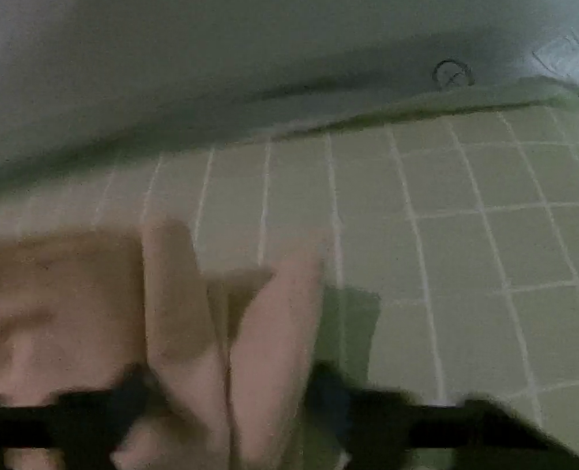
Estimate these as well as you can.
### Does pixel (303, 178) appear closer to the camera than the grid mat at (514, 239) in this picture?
no

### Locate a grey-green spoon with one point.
not visible

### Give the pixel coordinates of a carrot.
not in frame

